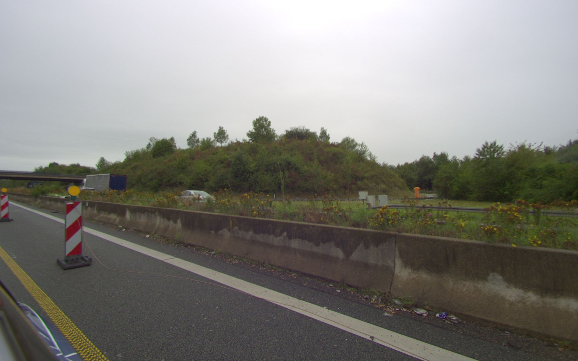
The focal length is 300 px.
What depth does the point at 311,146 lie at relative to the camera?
2745 inches

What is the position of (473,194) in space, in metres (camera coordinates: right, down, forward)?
(25.92, 1.97, 41.12)

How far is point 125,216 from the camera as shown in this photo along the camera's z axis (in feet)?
35.3

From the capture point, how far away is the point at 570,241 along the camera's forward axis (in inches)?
128

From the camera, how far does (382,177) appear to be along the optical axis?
67235 mm

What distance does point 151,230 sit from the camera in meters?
8.95

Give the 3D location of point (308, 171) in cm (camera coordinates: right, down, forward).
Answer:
(488, -145, 6030)

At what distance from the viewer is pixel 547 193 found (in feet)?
97.5

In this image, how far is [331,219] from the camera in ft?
17.8

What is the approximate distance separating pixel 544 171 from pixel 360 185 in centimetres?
3352

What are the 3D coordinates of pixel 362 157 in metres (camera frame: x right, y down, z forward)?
(19.26, -5.29, 74.01)

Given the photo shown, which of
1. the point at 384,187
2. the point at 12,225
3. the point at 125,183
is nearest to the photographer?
the point at 12,225

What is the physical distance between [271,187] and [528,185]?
37.0m

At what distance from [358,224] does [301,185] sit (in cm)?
5090

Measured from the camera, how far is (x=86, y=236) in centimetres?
917

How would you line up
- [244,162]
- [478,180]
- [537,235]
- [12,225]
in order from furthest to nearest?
[244,162]
[478,180]
[12,225]
[537,235]

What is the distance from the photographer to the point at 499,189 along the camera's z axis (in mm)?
35996

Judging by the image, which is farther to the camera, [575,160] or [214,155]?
[214,155]

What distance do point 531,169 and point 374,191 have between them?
31081 millimetres

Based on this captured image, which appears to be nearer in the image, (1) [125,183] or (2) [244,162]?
(1) [125,183]

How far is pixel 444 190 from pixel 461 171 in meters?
3.76

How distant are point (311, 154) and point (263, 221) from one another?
204 ft

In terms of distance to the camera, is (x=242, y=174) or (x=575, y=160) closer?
(x=575, y=160)
